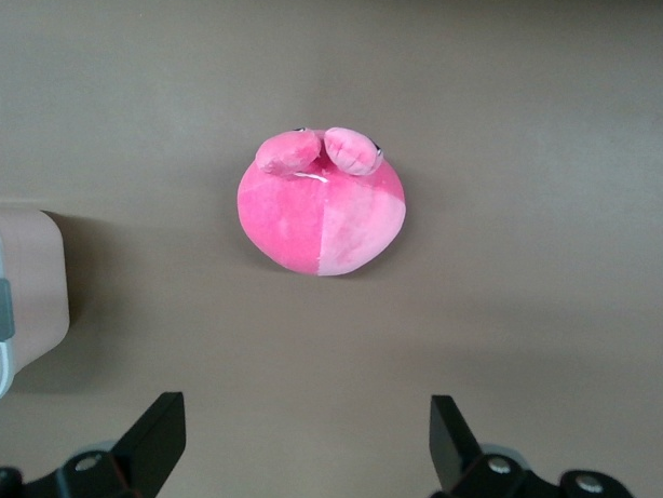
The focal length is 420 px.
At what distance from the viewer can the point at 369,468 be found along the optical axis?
560 millimetres

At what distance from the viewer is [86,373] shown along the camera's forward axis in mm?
560

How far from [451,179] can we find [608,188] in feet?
0.620

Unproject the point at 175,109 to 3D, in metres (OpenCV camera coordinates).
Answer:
(-0.188, -0.168, 0.506)

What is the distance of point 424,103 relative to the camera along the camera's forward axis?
49.1cm

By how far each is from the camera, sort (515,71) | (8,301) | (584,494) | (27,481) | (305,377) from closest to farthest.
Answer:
(584,494) → (8,301) → (515,71) → (305,377) → (27,481)

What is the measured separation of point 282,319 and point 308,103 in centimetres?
26.8

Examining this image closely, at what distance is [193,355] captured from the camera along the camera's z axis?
0.549 metres

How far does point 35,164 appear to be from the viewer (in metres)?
0.523

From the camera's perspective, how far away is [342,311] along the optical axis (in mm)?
531

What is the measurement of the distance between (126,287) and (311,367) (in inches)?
10.22

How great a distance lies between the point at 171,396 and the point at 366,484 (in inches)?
20.04

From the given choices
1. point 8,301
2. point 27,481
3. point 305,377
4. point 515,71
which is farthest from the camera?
point 27,481

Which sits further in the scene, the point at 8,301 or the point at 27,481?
the point at 27,481

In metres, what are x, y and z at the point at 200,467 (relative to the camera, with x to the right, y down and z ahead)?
(-0.180, 0.300, 0.571)

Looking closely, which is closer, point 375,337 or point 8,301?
point 8,301

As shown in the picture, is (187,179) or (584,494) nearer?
(584,494)

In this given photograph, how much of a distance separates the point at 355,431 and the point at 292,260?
0.874 feet

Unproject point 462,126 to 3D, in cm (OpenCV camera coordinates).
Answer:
(15.6, -14.5, 49.3)

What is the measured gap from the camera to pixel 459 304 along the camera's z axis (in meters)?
0.523

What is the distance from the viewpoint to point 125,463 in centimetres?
11.4

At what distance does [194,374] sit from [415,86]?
0.457 m

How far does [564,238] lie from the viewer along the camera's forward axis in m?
0.505
